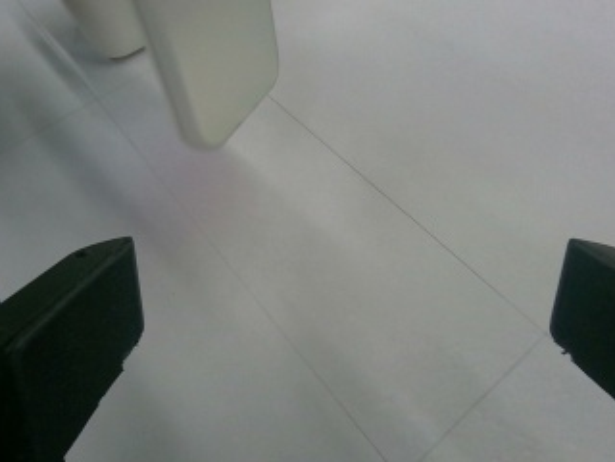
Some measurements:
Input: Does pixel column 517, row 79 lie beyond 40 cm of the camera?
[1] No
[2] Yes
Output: 1
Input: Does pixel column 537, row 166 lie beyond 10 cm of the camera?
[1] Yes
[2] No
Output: 1
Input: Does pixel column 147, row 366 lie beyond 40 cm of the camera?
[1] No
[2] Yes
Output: 1
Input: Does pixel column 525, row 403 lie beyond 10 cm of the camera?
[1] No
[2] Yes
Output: 2
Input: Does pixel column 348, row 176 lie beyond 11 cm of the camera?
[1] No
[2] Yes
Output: 2
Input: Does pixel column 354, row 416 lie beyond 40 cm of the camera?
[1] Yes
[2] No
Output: 2
